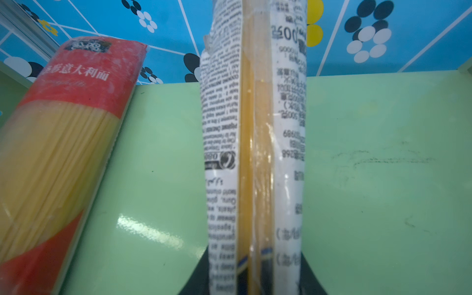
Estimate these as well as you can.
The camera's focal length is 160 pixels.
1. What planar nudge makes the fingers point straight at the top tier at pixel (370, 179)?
Right 9.9 cm, up 0.6 cm
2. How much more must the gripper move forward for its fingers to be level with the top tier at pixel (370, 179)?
4.5 cm
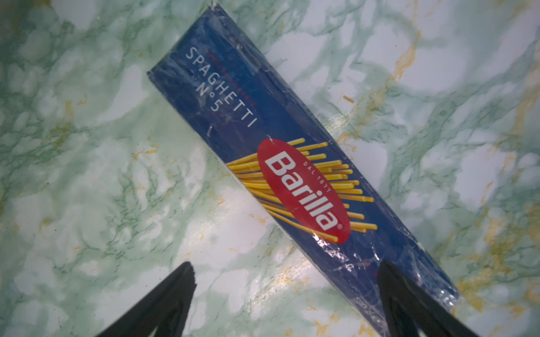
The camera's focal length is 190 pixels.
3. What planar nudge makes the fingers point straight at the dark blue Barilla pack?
Right 0.7 cm, up 3.3 cm
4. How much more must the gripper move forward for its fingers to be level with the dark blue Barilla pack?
4.9 cm
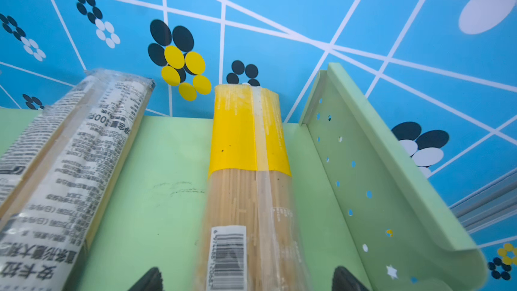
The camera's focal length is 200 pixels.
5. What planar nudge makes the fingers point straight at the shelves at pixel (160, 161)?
Left 8.1 cm, up 0.0 cm
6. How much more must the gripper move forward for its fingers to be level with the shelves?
11.6 cm
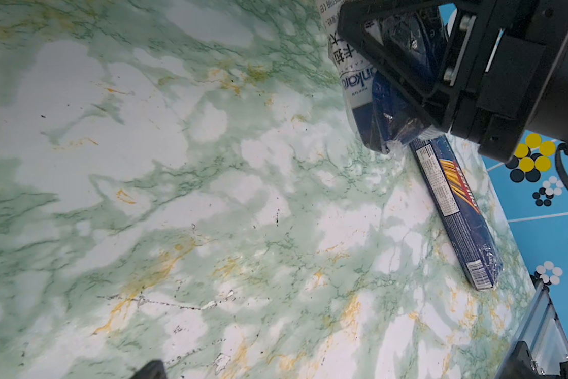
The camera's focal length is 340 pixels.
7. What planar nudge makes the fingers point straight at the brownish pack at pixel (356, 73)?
Right 1.7 cm, up 5.3 cm
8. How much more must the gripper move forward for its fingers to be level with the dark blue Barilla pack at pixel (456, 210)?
34.9 cm
